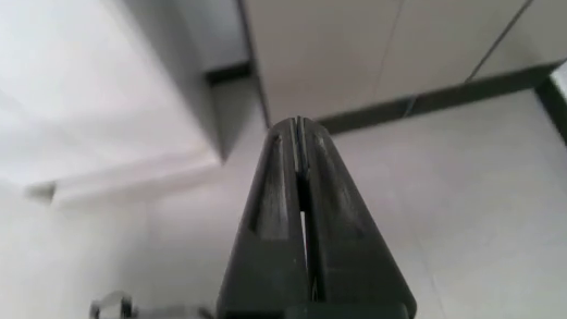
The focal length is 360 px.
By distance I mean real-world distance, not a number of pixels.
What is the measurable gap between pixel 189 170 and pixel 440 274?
0.814 metres

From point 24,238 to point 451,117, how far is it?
4.617ft

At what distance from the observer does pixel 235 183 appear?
1110mm

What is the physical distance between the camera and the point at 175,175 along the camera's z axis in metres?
1.120

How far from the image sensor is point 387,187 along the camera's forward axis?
43.64 inches

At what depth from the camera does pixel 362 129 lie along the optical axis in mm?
1155

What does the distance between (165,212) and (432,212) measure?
0.815 metres

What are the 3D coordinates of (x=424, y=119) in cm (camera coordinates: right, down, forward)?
(45.9, -13.2, 116.6)

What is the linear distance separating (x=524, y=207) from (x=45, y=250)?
4.811 ft

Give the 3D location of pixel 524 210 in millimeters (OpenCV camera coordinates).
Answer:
(729, 155, 1099)

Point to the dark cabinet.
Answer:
(360, 31)

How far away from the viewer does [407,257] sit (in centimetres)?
105.2

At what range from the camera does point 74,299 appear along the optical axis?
1021 mm

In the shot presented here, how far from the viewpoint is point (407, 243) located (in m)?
1.064

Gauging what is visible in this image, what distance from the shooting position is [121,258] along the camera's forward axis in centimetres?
104.9
